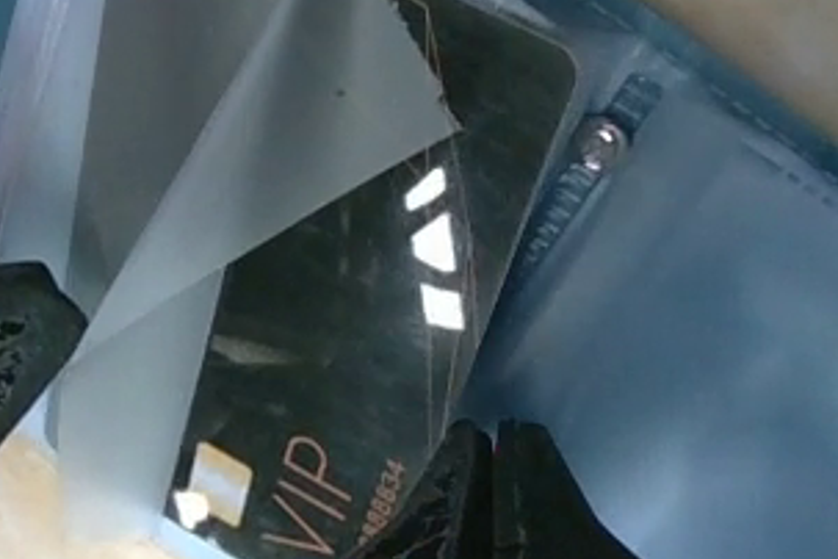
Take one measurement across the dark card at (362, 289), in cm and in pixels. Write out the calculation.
Actual size ≈ 2.9 cm
Edge pixels: (260, 248), (478, 335)
Size in the image = √((478 − 260)² + (335 − 248)²) = 235 px
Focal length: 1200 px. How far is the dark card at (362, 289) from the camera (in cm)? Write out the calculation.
Distance from the camera = focal length × actual size / size in the image = 1200 × 2.9 / 235 = 14.8 cm
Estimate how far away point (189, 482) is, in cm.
16.5
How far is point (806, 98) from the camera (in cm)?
12.6
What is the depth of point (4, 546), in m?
0.20
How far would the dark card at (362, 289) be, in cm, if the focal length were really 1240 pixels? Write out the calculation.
Distance from the camera = focal length × actual size / size in the image = 1240 × 2.9 / 235 = 15.3 cm
